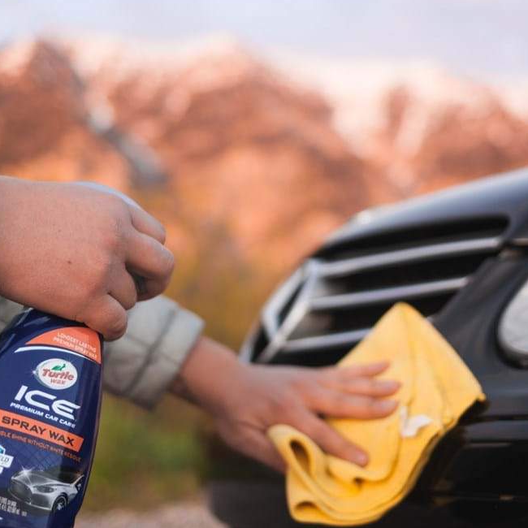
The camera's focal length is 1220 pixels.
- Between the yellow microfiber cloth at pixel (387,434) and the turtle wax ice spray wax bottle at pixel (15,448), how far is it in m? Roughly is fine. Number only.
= 0.33
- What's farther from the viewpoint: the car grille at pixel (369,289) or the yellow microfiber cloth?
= car grille
